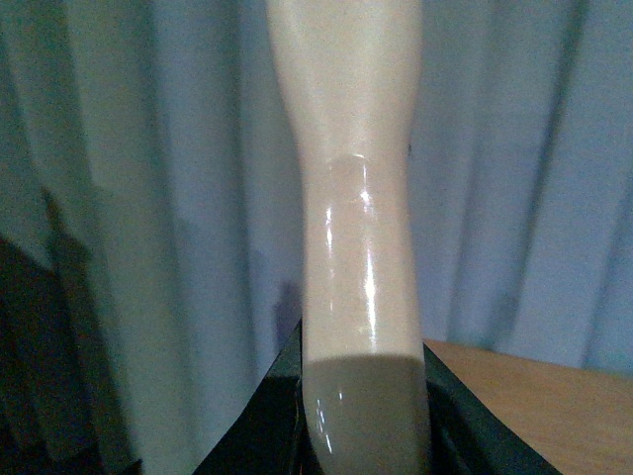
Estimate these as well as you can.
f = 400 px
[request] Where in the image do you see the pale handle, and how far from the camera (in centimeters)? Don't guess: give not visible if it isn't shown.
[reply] (356,198), 7.8 cm
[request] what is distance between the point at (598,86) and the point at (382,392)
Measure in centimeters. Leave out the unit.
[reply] 49.0
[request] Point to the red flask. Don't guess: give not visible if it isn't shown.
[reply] not visible
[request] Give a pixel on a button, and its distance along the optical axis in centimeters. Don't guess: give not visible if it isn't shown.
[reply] not visible
